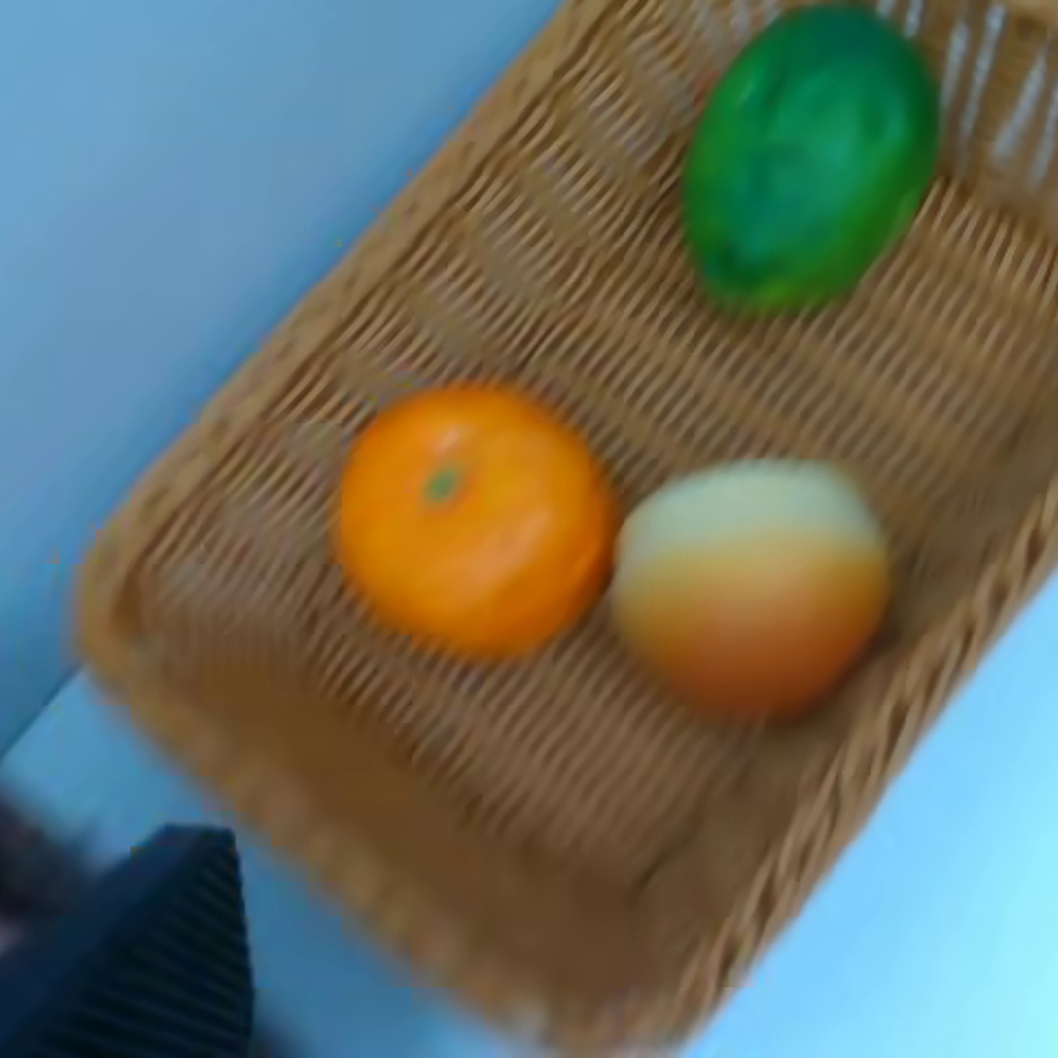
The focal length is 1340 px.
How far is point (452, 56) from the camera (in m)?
0.410
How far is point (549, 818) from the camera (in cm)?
37.7
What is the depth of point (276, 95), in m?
0.370
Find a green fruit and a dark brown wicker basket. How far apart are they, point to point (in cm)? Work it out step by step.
Green fruit: at (812, 155), depth ≈ 35.3 cm
Dark brown wicker basket: at (583, 854), depth ≈ 37.2 cm
Offset in the image plane ≈ 19.8 cm
Depth offset = 37.2 - 35.3 = 1.9 cm
Total distance = √(offset in the image plane² + depth offset²) = √(19.8² + 1.9²) = 19.9 cm
